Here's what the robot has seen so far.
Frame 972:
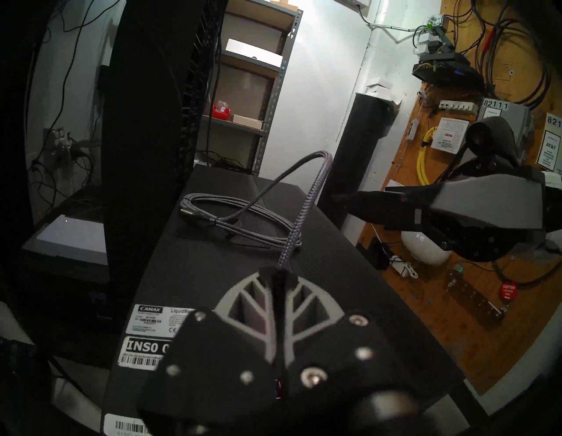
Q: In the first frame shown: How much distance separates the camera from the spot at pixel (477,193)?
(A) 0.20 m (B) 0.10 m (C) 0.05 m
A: B
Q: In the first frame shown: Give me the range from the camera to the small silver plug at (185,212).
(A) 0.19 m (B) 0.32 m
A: B
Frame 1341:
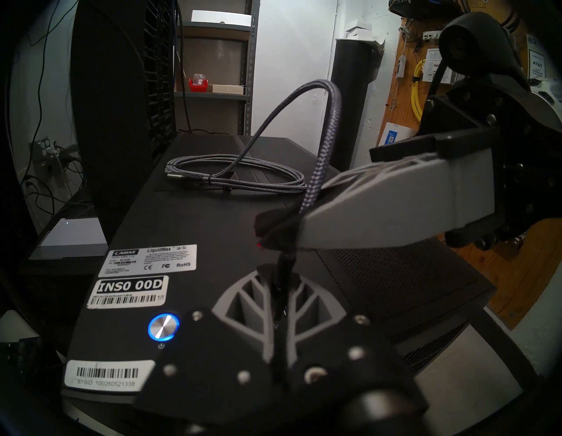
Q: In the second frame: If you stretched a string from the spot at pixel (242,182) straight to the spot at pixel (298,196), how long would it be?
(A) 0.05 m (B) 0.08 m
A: B
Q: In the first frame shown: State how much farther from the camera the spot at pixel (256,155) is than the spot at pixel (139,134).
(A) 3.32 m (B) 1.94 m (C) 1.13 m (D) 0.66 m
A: C
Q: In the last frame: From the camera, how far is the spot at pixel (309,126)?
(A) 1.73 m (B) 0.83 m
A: A
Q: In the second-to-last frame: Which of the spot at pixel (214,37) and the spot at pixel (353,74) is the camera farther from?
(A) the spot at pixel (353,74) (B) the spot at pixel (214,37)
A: A
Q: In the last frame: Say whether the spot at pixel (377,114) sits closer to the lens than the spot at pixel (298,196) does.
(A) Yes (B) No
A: B
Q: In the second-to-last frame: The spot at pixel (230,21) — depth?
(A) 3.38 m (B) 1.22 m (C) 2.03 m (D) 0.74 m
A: B
